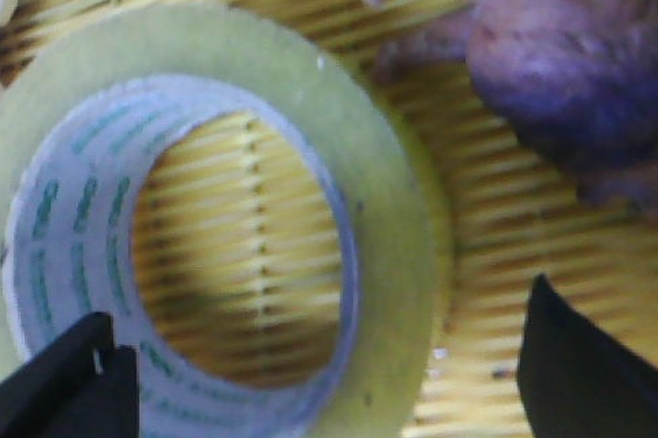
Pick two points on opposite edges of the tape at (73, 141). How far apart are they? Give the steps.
Actual size ~ 11.0 cm
Edges: (4, 99), (399, 427)
Size in pixels = sqrt((399 - 4)**2 + (427 - 99)**2) = 513 px
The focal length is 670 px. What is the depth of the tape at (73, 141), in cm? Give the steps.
Depth = focal length * actual size / size in pixels = 670 * 11.0 / 513 = 14.4 cm
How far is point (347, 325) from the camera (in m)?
0.130
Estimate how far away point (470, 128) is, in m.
0.170
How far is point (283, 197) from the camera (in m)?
0.188
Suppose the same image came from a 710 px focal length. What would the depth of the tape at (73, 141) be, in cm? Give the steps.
Depth = focal length * actual size / size in pixels = 710 * 11.0 / 513 = 15.2 cm
